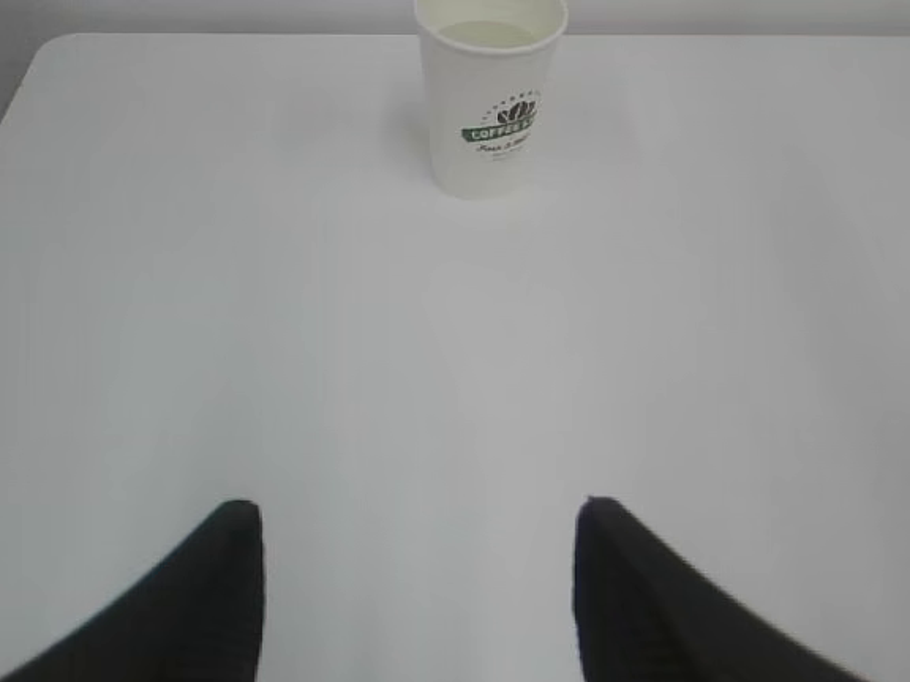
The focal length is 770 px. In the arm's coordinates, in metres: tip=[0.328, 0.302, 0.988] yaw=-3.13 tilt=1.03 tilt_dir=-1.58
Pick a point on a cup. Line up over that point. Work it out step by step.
Cup: pixel (493, 98)
Where the gripper would land: below the picture
Gap right in the picture ≈ 0.049 m
Gap up in the picture ≈ 0.331 m
Picture right, in the arm's axes = (cos(yaw), sin(yaw)) = (cos(-3.13), sin(-3.13)) = (-1.000, -0.012)
Picture up, in the arm's axes = (-sin(yaw), cos(yaw)) = (0.012, -1.000)
Move = gap right × picture right + gap up × picture up = 0.049 × (-1.000, -0.012) + 0.331 × (0.012, -1.000) = (-0.045, -0.332) m
Target = tip + move = (0.328, 0.302) + (-0.045, -0.332) = (0.283, -0.030) m
Distance to move = √((-0.045)² + (-0.332)²) = 0.335 m
Lined up before moving (within 0.02 m)? 0.335 ≥ 0.02, so no
